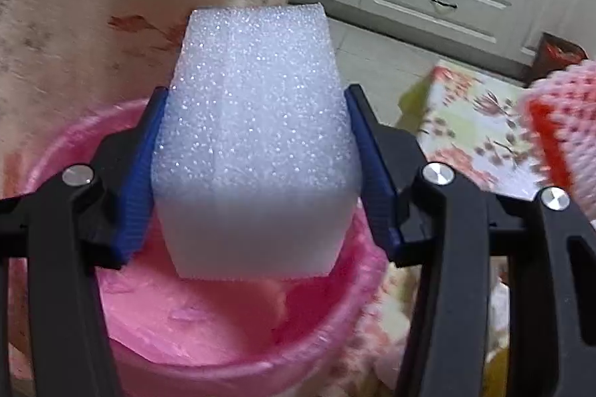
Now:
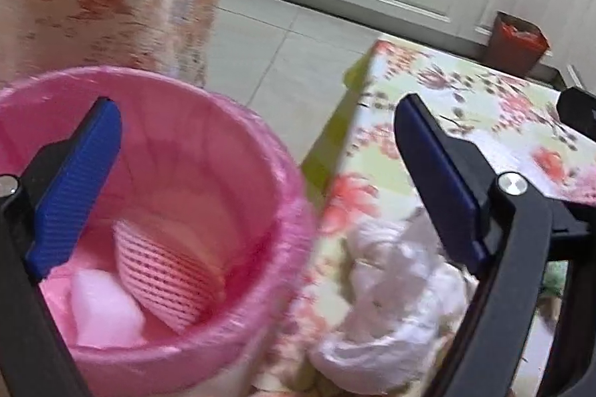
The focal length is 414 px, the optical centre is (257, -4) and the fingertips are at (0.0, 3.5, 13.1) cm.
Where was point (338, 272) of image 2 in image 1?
[401, 291]
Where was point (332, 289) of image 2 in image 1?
[395, 307]
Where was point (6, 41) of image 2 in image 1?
[93, 72]
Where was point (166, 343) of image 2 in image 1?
[260, 360]
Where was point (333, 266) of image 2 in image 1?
[397, 285]
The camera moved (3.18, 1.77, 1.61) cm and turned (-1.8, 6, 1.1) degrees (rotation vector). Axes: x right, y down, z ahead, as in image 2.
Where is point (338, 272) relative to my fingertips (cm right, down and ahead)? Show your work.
Match in image 1: (401, 291)
Lens distortion: too large to triangulate
Estimated depth: about 26.1 cm
Right of the camera: about 6.2 cm
Down from the camera: about 21.2 cm
Offset = (right, down, depth) - fingertips = (6.2, 21.2, 26.1) - (0.0, 3.5, 13.1) = (6.2, 17.7, 13.0) cm
Between the fingers? no
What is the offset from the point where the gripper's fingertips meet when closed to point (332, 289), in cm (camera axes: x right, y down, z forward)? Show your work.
Match in image 1: (395, 307)
Lens distortion: too large to triangulate
Estimated depth: about 24.6 cm
Right of the camera: about 5.5 cm
Down from the camera: about 21.8 cm
Offset = (right, down, depth) - fingertips = (5.5, 21.8, 24.6) - (0.0, 3.5, 13.1) = (5.5, 18.3, 11.5) cm
Between the fingers? no
